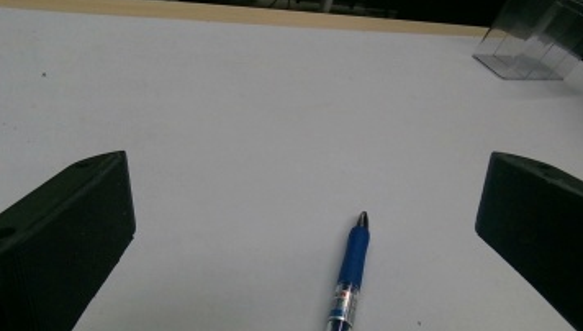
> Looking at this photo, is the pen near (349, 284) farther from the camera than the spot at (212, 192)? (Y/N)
N
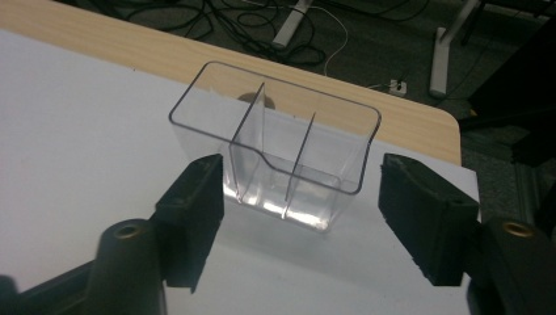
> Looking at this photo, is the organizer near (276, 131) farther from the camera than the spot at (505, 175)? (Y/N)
N
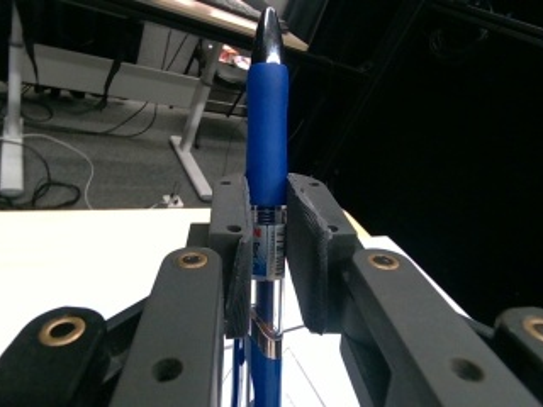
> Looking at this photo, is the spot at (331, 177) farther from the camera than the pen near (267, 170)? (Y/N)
Y
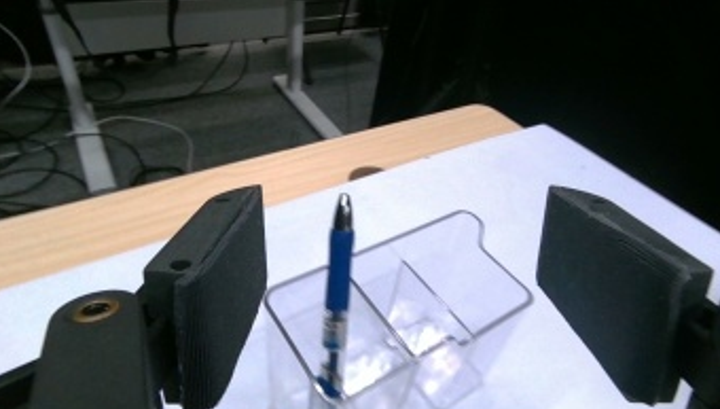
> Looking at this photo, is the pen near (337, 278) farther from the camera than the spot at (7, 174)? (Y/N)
N
